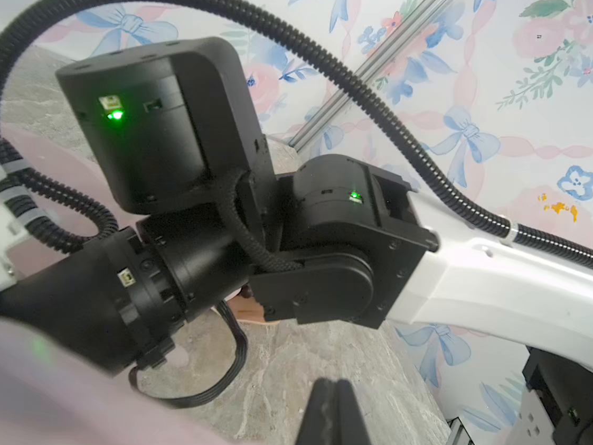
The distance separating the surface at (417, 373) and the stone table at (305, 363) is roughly 0.347 m.
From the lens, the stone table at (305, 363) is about 0.517 m away.
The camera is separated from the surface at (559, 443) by 0.265 m.
